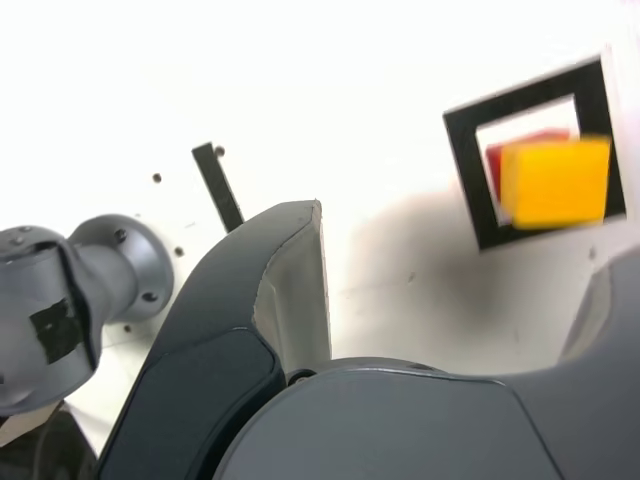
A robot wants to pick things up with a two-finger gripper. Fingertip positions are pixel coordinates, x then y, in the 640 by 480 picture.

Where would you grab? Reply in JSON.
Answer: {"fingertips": [[465, 175], [627, 184]]}

